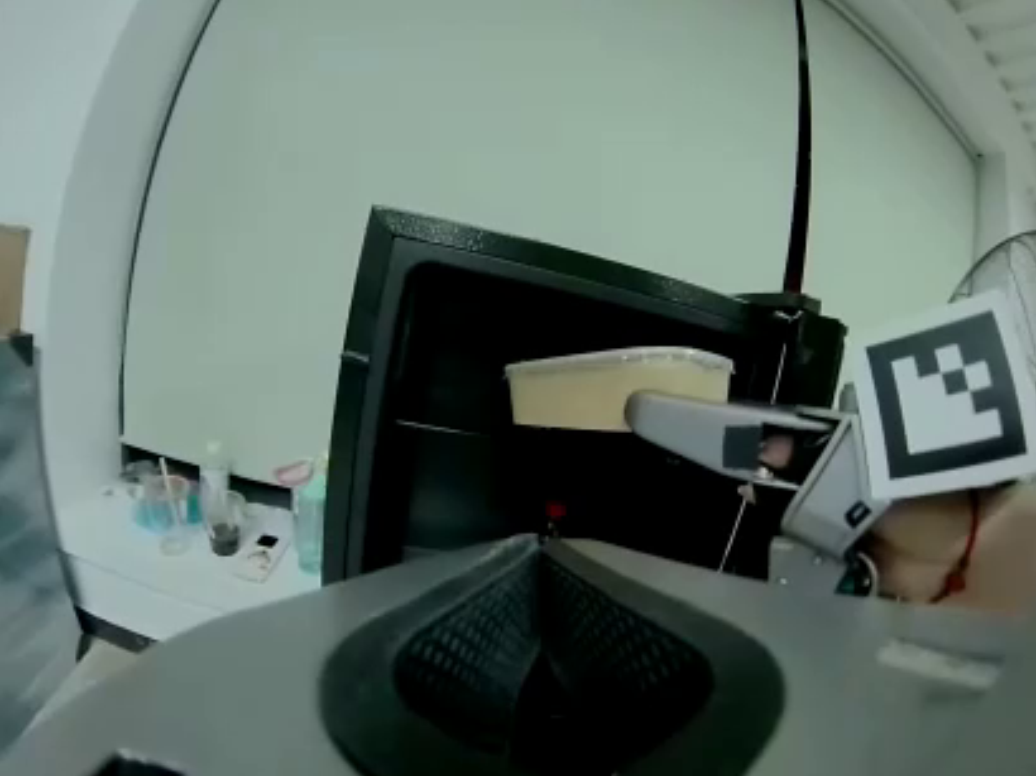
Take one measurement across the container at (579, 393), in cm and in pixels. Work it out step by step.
Physical span ≈ 5.2 cm
Edge pixels: (616, 349), (626, 430)
Span in pixels = √((626 − 616)² + (430 − 349)²) = 82 px
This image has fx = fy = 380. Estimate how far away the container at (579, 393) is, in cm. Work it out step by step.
Depth = focal length × physical span / span in pixels = 380 × 5.2 / 82 = 24.1 cm
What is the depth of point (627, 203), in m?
0.881
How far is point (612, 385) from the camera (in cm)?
24.2
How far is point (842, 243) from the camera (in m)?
1.039
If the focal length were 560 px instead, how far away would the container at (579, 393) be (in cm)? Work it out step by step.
Depth = focal length × physical span / span in pixels = 560 × 5.2 / 82 = 35.5 cm
